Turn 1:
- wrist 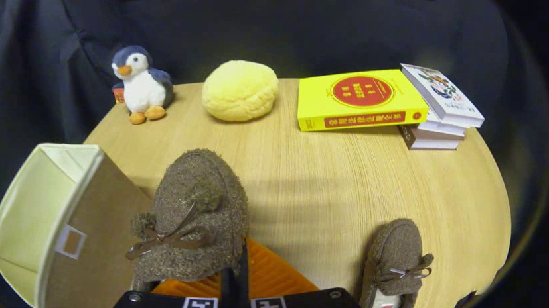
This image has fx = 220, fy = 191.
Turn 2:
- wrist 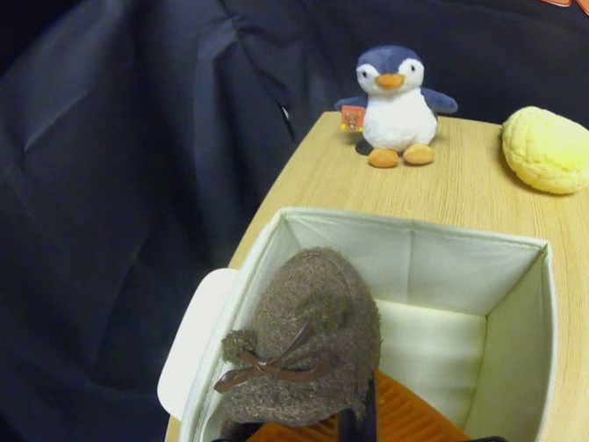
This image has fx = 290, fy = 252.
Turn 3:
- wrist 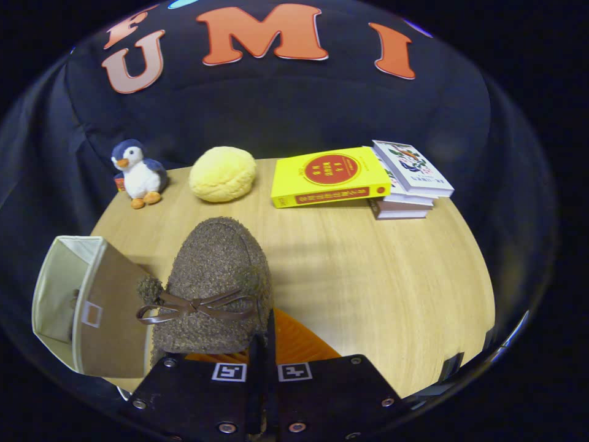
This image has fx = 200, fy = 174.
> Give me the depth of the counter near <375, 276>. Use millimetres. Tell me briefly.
347 mm, roughly.
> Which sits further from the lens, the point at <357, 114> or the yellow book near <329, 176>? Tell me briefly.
the point at <357, 114>
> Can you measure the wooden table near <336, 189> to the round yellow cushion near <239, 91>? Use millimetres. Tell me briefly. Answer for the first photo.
Looks like 279 mm.
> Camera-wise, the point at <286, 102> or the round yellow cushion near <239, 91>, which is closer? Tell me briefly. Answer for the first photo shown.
Closer: the round yellow cushion near <239, 91>
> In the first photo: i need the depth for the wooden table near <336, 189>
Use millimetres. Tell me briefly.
Depth: 350 mm.
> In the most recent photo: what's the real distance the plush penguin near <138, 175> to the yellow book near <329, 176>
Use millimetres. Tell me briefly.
Roughly 518 mm.
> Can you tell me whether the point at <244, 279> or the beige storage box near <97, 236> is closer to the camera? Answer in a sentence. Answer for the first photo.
The nearer one is the point at <244, 279>.
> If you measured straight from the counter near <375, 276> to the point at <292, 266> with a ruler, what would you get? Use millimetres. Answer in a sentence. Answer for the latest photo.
My estimate is 161 mm.
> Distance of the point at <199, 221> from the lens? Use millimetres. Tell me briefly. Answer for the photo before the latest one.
Around 861 mm.
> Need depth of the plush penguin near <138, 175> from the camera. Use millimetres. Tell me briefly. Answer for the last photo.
435 mm.
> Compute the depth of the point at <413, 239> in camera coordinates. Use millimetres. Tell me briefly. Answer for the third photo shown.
Estimated at 399 mm.
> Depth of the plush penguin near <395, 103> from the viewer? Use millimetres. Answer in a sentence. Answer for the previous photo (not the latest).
That's 394 mm.
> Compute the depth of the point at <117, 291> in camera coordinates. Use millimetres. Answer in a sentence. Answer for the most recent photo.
The camera is 197 mm from the point at <117, 291>.
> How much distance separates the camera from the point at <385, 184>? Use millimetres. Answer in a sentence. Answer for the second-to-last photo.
The depth is 441 mm.
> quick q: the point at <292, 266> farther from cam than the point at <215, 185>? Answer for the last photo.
no
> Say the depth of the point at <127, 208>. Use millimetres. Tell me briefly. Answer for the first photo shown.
240 mm, roughly.
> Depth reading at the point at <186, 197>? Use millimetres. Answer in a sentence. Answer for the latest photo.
It's about 506 mm away.
